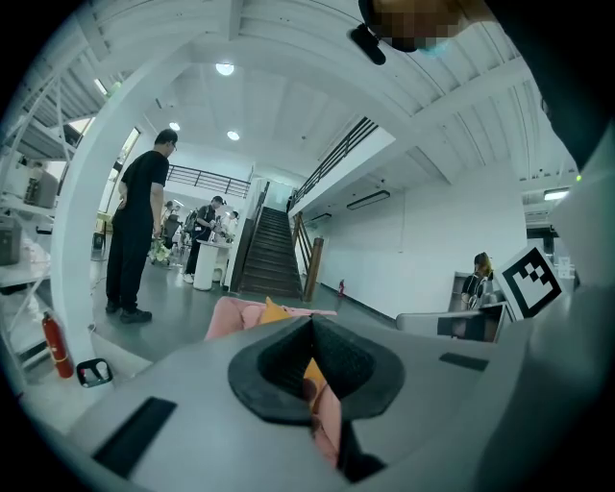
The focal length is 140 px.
Give me the range from the camera to the surface at x=440, y=229. (in meters) 1.85
How far is the surface at x=329, y=285 from me, looking through this camera, in meters? 4.54
Is the gap between the camera and the armchair at x=235, y=313 smaller than 0.4 metres? No.
Depth of the surface at x=392, y=237 from the viewer, in meters? 2.75
